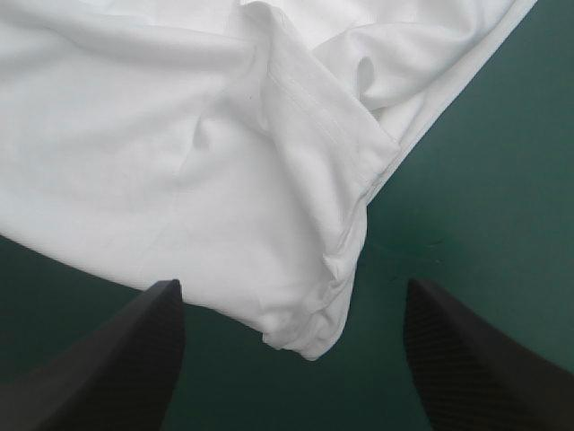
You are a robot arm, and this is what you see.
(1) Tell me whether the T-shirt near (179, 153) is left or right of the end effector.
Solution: For the T-shirt near (179, 153), it's left.
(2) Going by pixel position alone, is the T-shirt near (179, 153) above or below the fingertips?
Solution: In the camera image, the T-shirt near (179, 153) is above the fingertips.
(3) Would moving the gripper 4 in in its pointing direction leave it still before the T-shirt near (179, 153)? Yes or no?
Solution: Yes.
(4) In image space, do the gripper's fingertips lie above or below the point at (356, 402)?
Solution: The gripper's fingertips appear above the point at (356, 402) in the camera image.
